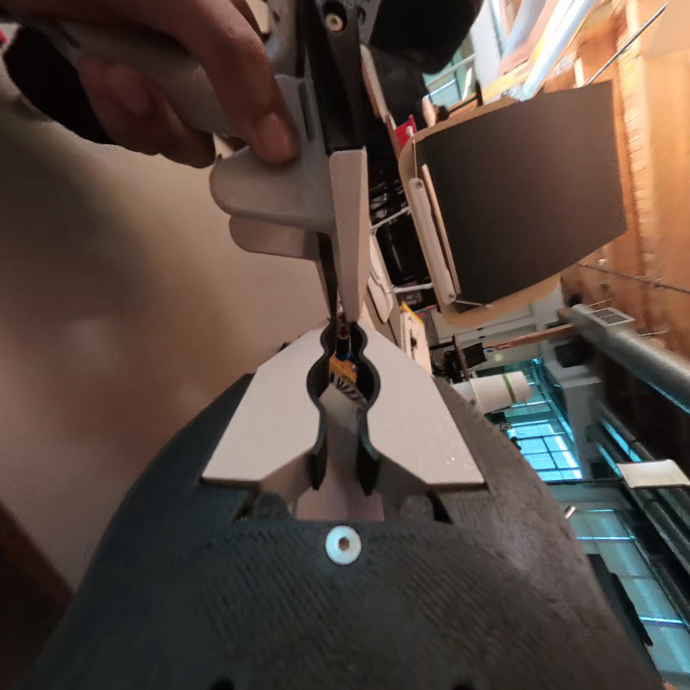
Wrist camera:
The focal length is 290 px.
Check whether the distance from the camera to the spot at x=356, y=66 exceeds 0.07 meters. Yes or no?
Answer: yes
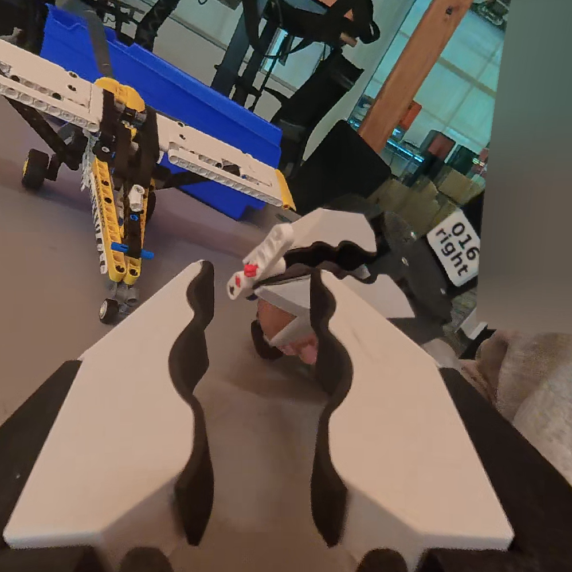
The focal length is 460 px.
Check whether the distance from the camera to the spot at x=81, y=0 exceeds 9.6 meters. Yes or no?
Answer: no
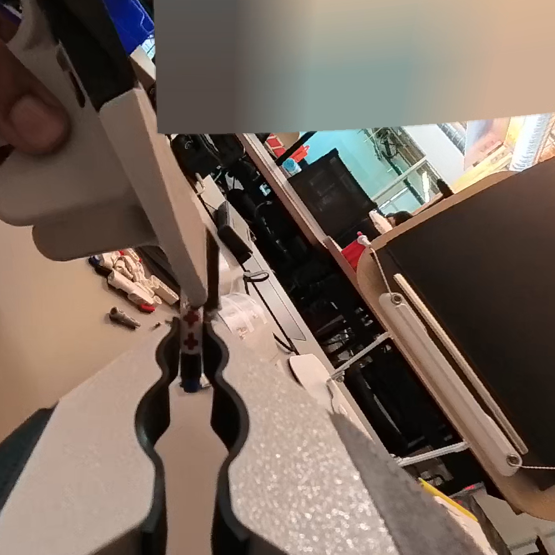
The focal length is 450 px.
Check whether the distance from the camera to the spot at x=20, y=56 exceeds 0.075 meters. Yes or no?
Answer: yes
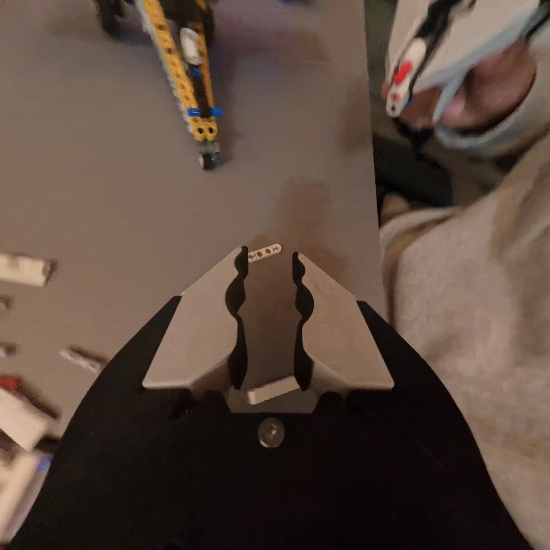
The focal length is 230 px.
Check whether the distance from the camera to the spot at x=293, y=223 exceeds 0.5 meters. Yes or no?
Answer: no
